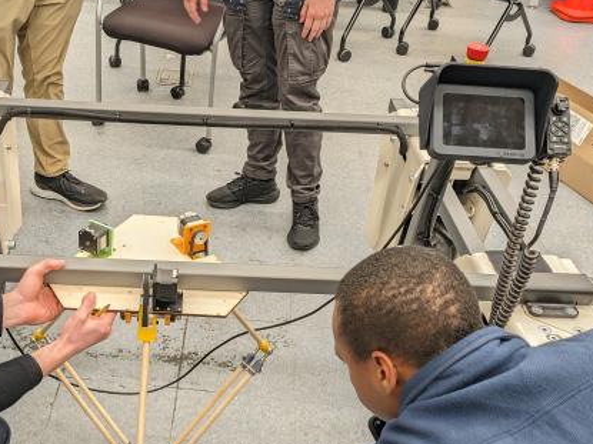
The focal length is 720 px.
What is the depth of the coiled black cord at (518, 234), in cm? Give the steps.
Opposite edges: (544, 160), (500, 326)
Actual size ≈ 29.2 cm
Apparent size = √((544 - 500)² + (326 - 160)²) = 172 px
Depth = focal length · actual size / apparent size = 720 · 29.2 / 172 = 122.2 cm
